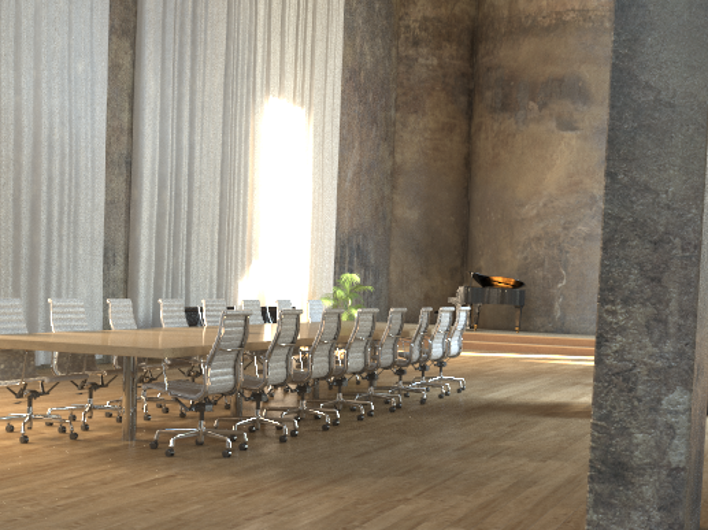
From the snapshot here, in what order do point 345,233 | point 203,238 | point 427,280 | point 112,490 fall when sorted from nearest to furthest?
point 112,490
point 203,238
point 345,233
point 427,280

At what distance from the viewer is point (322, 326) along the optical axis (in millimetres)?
10014

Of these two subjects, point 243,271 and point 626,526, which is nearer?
point 626,526

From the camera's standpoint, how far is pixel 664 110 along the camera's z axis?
5389mm

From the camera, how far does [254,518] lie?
6168mm

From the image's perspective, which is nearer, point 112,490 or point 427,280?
point 112,490

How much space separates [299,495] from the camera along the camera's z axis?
6904mm

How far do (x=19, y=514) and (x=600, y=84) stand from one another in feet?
73.4

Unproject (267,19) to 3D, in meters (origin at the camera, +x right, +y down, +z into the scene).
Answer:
(-1.47, -4.18, 21.26)

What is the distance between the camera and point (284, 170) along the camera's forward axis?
2201cm

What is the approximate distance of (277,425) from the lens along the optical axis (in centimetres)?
923

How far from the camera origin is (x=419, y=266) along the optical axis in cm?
2847

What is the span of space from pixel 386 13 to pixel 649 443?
23124 millimetres

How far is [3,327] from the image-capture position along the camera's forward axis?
9019 millimetres

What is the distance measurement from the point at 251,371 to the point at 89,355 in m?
6.34

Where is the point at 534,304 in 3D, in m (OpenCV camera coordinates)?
(4.05, 0.90, 26.88)

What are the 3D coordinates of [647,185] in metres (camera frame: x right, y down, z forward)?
(1.31, -0.35, 5.40)

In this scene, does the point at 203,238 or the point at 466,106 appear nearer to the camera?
the point at 203,238

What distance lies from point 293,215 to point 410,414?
11.2 m

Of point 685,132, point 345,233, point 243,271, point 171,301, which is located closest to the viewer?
point 685,132

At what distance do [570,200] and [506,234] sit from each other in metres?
1.68

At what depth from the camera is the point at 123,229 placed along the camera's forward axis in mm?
17192

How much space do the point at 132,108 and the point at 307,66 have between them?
20.4 ft
